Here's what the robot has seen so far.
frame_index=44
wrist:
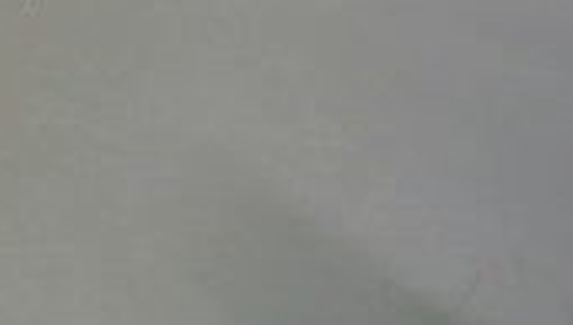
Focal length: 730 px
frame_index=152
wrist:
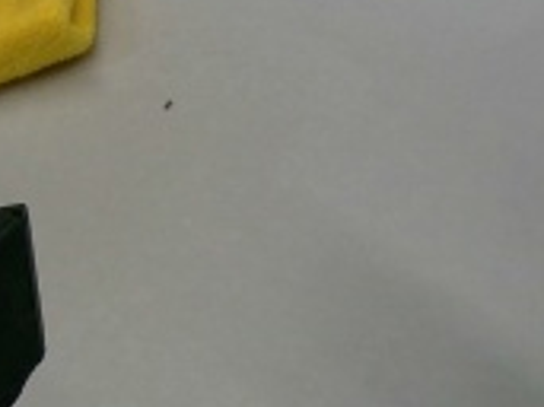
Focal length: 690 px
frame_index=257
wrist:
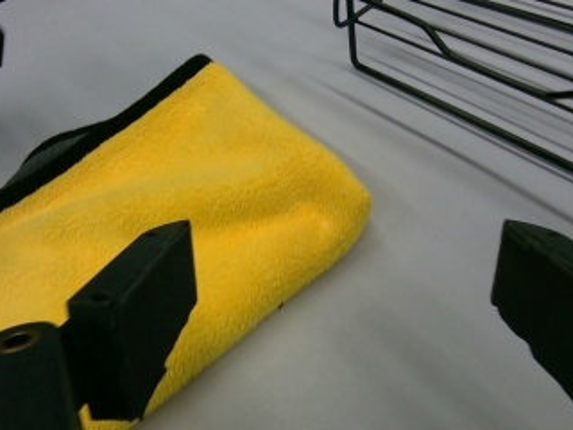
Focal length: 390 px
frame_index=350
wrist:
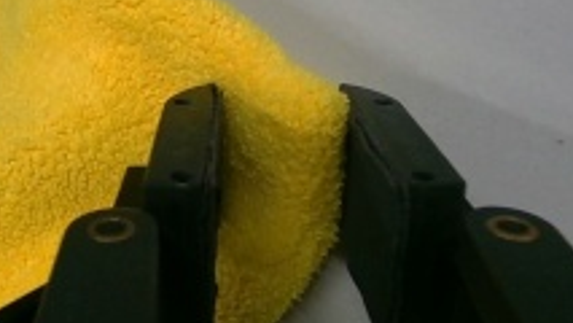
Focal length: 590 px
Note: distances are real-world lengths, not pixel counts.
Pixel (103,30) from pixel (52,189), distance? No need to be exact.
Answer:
29 millimetres
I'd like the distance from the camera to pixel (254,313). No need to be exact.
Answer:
92 millimetres
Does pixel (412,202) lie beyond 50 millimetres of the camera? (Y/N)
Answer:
Y
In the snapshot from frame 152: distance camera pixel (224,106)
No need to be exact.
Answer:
222 millimetres
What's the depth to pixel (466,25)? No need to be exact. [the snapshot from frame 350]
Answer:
120 millimetres
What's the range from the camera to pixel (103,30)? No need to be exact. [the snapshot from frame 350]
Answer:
99 millimetres
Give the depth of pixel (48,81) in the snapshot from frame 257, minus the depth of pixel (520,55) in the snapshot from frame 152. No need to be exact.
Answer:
110 millimetres
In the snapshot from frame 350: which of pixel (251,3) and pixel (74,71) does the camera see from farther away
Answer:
pixel (251,3)
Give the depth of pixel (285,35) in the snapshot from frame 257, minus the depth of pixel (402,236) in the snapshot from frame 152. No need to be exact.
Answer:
117 millimetres
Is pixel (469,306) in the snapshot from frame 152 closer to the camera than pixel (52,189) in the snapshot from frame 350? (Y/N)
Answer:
N
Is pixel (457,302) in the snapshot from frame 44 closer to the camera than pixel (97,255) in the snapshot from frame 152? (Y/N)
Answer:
Y
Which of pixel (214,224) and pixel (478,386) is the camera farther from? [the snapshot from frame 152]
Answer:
pixel (214,224)
